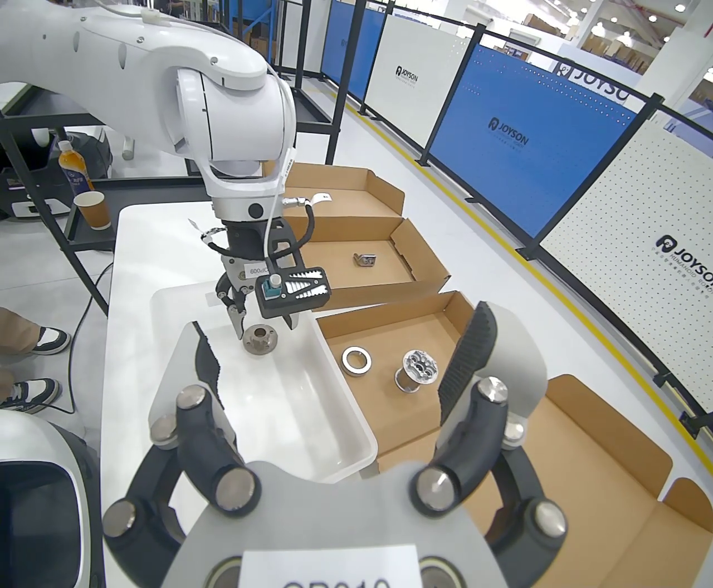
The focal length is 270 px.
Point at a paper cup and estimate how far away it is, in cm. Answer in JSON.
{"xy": [92, 207], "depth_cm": 58.4}
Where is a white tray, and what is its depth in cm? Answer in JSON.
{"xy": [293, 411], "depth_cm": 36.7}
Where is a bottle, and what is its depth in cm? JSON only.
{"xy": [75, 162], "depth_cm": 55.4}
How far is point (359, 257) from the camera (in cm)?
57.3
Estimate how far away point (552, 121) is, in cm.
106.9
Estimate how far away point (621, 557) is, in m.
0.23
